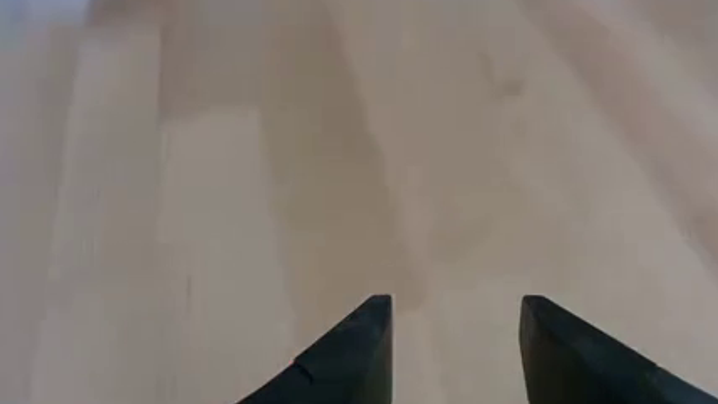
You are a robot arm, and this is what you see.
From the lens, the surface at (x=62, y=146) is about 27.9 cm away.
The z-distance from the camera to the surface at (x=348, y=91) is 27.2 cm.
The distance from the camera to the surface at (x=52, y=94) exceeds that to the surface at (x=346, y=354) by 22.9 cm.
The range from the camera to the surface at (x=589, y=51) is 26.4 cm.
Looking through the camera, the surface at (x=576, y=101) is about 24.4 cm away.
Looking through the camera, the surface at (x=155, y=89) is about 29.5 cm away.
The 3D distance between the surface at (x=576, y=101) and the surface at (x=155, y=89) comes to 21.3 cm.
